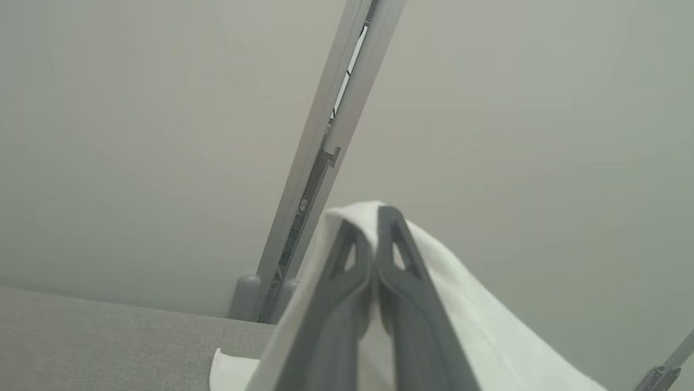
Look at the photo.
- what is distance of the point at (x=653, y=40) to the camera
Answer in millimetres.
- 597 mm.
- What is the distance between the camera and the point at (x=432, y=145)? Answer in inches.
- 25.0 in.
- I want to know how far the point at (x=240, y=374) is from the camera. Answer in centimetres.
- 34.4 cm.
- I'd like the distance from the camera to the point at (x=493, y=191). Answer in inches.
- 26.9 in.
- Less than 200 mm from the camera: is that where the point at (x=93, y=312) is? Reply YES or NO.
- NO.
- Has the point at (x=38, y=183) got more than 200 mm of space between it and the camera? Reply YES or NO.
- YES.
